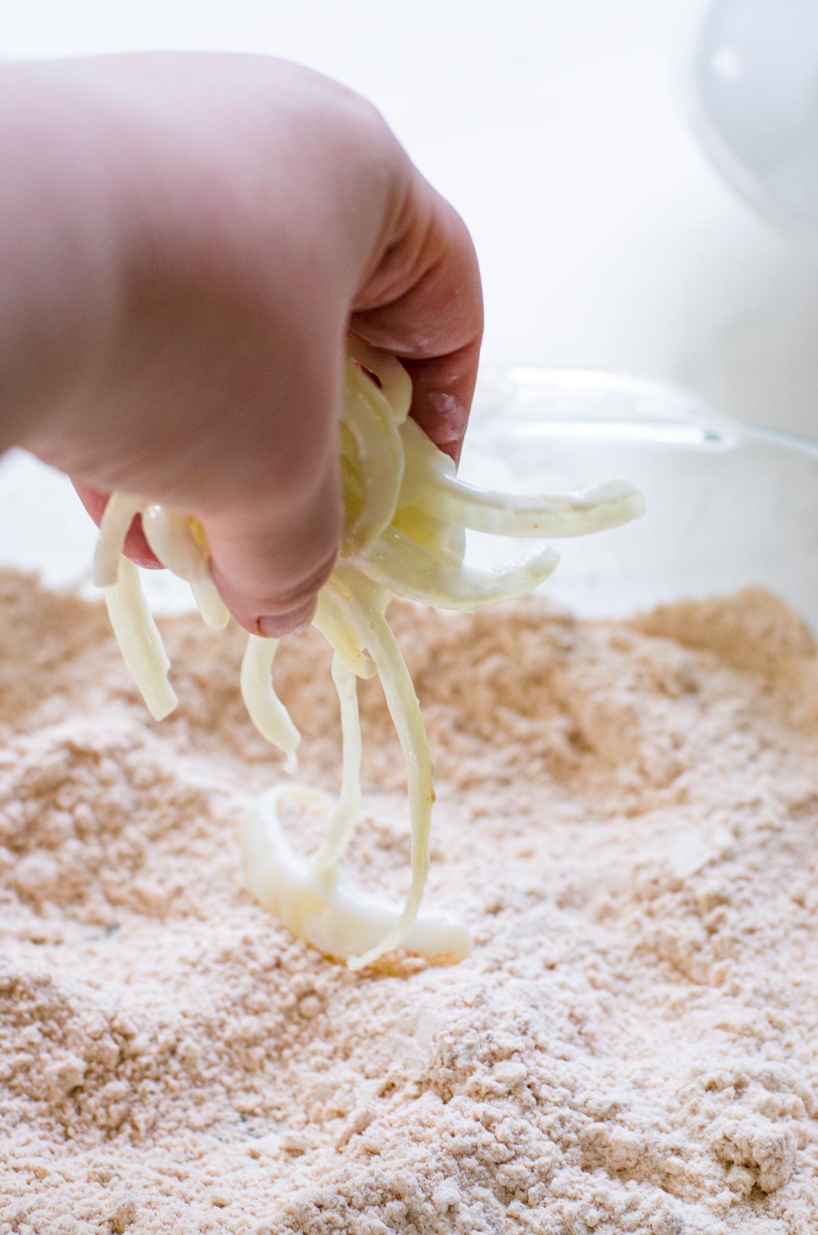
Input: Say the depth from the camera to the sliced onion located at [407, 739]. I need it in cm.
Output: 41.1 centimetres.
